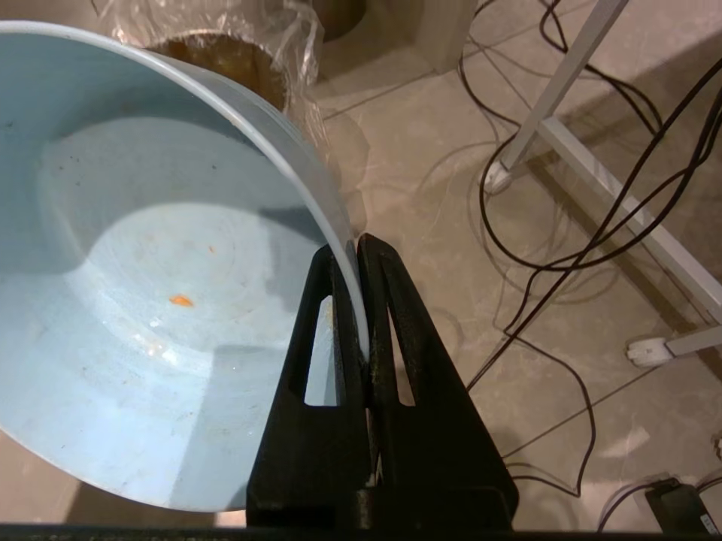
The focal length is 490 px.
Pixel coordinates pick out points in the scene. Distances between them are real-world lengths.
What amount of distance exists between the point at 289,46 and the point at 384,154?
1.082ft

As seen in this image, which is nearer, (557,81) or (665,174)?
(557,81)

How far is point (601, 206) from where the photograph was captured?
0.805 metres

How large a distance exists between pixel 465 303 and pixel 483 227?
134 mm

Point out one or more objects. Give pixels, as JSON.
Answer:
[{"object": "light-blue dish", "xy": [81, 285]}]

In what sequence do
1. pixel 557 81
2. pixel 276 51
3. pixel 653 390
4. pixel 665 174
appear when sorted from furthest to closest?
1. pixel 665 174
2. pixel 653 390
3. pixel 557 81
4. pixel 276 51

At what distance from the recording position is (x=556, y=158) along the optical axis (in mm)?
838

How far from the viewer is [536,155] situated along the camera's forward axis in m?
0.837

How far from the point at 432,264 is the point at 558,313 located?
19.7 centimetres

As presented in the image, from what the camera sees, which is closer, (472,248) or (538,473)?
(538,473)

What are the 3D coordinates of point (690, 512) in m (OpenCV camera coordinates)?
(0.412, 0.304, 0.640)

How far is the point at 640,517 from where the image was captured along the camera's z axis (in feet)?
2.185

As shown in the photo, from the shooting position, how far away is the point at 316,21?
540 millimetres

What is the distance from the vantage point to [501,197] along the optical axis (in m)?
0.804

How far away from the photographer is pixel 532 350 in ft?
2.368

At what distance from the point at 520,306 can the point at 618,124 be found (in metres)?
0.395

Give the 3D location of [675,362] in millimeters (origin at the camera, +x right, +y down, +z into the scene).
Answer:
(459, 135, 748)

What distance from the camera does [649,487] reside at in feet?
2.240
